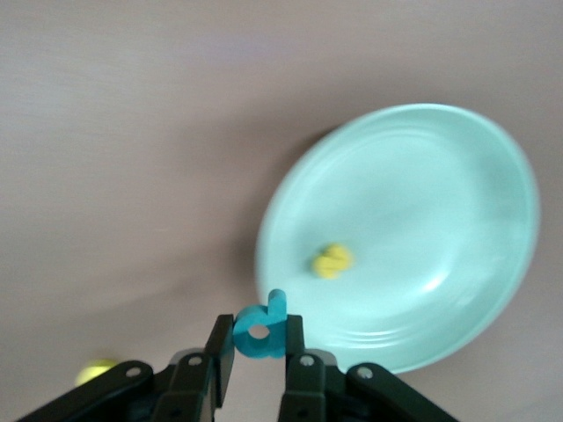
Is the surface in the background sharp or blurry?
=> Blurry
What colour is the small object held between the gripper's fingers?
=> The object held by the gripper is blue.
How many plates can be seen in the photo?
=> One plate
Tell me which of the spot at (132, 132) and the point at (508, 236) is more distant from the lens. Answer in a sentence.
=> As for the spot at (132, 132) and the point at (508, 236), the farther away is the point at (508, 236).
